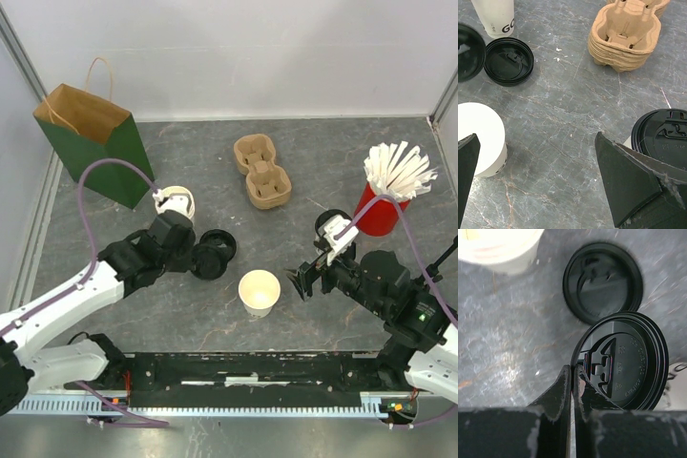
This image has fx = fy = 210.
The takeout coffee located at <673, 143> from the spot at pixel <671, 178>, distance? Use m. -> 0.181 metres
I need to know which of the spot at pixel <502, 116> and the takeout coffee located at <673, 143> is farther from the camera. -> the spot at pixel <502, 116>
Okay, how far behind the spot at pixel <654, 187> does the spot at pixel <638, 132> sit? Use m. -> 0.168 metres
In this picture, how far from the camera is the spot at pixel <586, 71>? Use m. -> 0.410 metres
Depth of the spot at pixel <622, 104> from the viewer? Use m. -> 0.392 metres
Depth to the spot at pixel <669, 207>, please. Use m. -> 0.072 metres
please estimate depth for the spot at pixel <671, 178>
Use m. -> 0.077 metres
